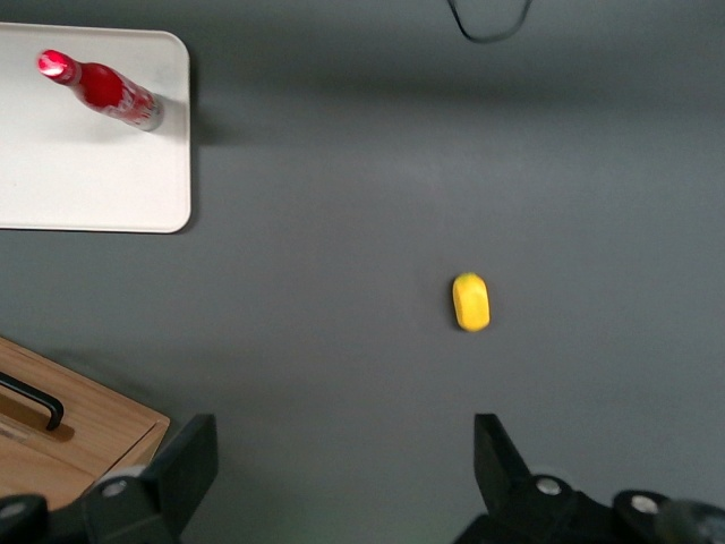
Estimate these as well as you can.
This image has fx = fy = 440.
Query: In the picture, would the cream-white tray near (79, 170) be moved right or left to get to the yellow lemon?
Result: right
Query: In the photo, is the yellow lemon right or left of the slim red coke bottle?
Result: right
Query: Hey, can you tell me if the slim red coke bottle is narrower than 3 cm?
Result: Nope
